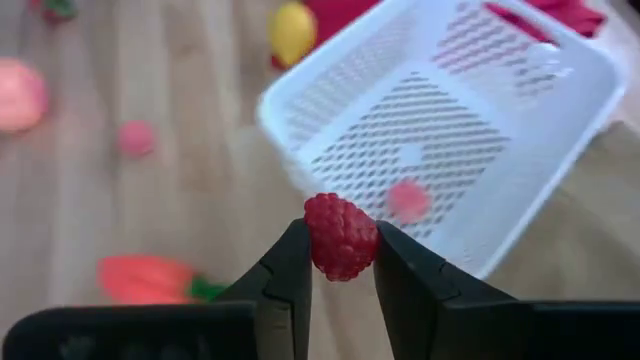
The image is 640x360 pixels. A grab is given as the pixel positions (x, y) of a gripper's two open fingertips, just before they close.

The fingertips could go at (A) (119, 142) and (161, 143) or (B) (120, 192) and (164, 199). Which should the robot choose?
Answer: A

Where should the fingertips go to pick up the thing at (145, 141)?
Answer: [[117, 141], [164, 141]]

